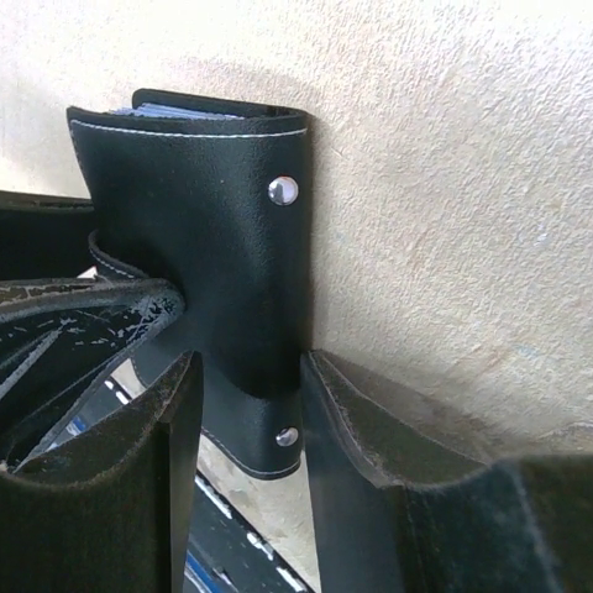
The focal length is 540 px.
To line the gripper up with the wallet at pixel x=204, y=210, it needs to move twelve millimetres to the left.
The approach-axis offset between the TCP and the wallet at pixel x=204, y=210 is twenty-one millimetres.
